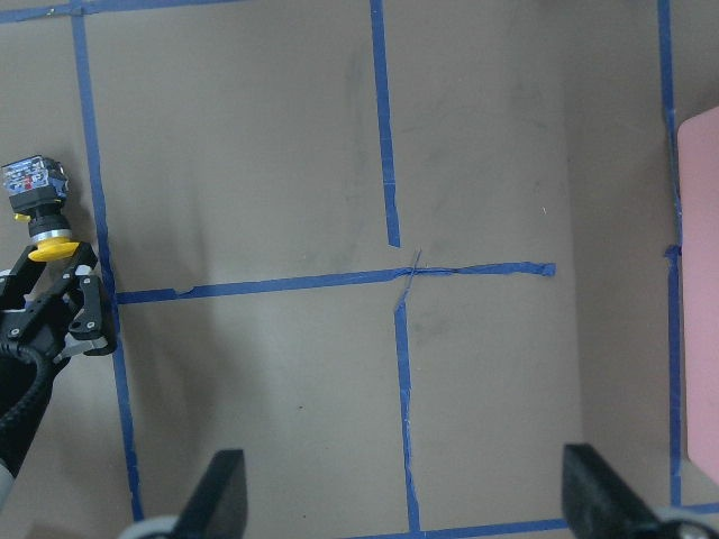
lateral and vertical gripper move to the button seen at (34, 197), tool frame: 27 centimetres to the left / 9 centimetres up.
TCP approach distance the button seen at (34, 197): 25 centimetres.
